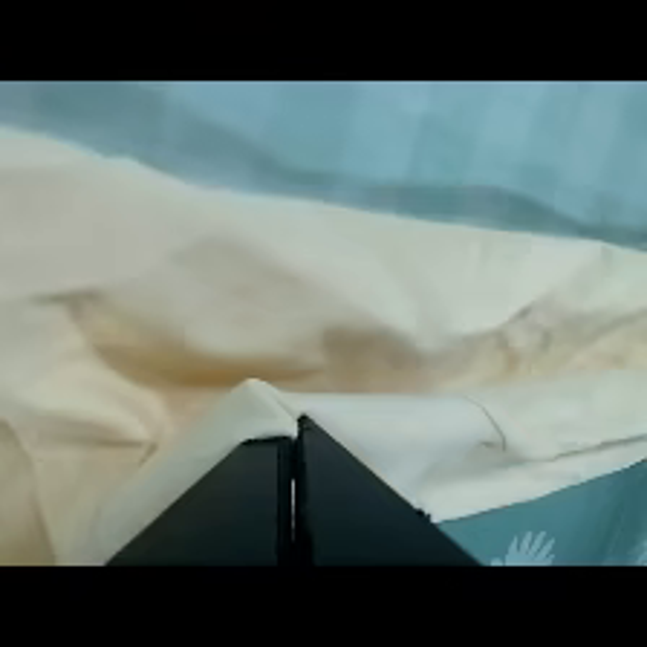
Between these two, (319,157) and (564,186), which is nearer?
(319,157)

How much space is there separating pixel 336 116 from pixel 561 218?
0.589 feet

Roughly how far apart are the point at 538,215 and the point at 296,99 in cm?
17.8

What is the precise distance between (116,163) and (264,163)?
5.7 cm

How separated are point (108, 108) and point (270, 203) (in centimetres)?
7.1

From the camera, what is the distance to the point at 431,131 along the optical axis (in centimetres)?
30.3

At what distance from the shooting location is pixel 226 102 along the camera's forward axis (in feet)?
0.77

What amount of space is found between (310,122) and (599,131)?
8.01 inches

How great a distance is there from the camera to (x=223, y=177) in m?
0.24

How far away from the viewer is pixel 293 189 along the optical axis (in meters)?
0.27

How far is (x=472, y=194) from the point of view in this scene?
0.33 m

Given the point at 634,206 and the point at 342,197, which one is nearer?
the point at 342,197

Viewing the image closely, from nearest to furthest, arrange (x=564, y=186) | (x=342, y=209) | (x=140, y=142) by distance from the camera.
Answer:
(x=140, y=142) < (x=342, y=209) < (x=564, y=186)

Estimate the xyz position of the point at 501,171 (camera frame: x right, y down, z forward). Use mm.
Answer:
(98, -80, 342)

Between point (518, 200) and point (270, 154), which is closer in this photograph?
point (270, 154)

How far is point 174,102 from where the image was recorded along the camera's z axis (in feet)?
0.73

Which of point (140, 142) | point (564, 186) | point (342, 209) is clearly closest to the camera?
point (140, 142)

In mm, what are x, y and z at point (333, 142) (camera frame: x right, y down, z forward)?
(13, -75, 270)

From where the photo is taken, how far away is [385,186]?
0.30m

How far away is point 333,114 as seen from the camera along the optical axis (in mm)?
267

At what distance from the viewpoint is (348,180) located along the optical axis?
281mm

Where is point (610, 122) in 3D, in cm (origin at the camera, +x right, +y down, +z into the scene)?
(17.3, -11.9, 38.7)
